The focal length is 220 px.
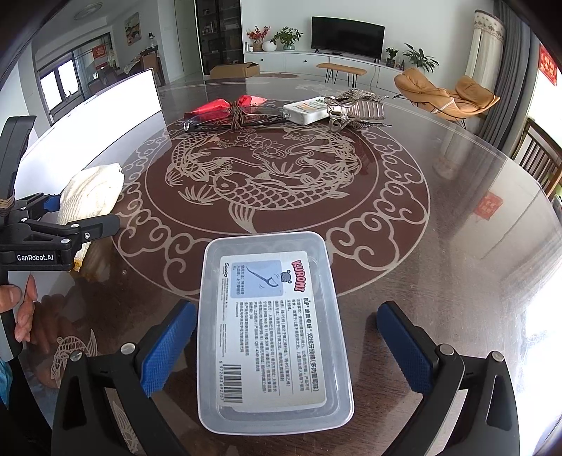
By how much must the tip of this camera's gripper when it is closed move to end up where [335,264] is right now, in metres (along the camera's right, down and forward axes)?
(0.031, -0.021, 0.004)

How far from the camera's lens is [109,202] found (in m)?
0.151

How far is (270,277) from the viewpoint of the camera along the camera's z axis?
0.104 m

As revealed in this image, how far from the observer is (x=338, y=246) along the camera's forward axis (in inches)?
5.54

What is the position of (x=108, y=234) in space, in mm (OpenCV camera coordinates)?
(-148, -5, 137)

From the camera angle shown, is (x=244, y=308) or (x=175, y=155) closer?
(x=244, y=308)

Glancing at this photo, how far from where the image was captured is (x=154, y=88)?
0.965ft

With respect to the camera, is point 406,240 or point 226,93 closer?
point 406,240

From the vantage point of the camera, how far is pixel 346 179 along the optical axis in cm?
18.2

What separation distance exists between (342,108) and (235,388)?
0.873 ft

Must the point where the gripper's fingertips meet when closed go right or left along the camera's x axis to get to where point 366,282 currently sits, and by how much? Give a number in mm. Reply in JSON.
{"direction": "right", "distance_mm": 49}

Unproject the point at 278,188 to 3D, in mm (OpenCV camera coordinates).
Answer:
(-5, -43, 174)

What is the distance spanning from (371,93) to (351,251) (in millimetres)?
195

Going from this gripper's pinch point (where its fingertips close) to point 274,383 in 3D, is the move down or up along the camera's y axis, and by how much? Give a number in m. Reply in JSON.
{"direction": "down", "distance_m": 0.022}

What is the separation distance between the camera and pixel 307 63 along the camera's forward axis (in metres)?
2.021

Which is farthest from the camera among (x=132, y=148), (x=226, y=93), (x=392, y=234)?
(x=226, y=93)

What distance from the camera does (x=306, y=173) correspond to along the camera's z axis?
186mm

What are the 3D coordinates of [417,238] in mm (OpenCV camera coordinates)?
(102, -2, 144)

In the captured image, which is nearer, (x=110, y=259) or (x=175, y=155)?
(x=110, y=259)

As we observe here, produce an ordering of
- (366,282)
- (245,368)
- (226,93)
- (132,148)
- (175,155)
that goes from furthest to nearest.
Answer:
1. (226,93)
2. (132,148)
3. (175,155)
4. (366,282)
5. (245,368)

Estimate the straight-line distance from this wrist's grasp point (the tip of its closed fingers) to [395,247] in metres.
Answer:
0.084

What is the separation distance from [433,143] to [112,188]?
418 mm

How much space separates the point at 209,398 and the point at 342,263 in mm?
107

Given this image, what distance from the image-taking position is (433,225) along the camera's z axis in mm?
152

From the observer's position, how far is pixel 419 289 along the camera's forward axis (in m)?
0.120

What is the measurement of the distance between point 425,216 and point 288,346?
0.156 meters

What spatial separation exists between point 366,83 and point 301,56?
883 millimetres
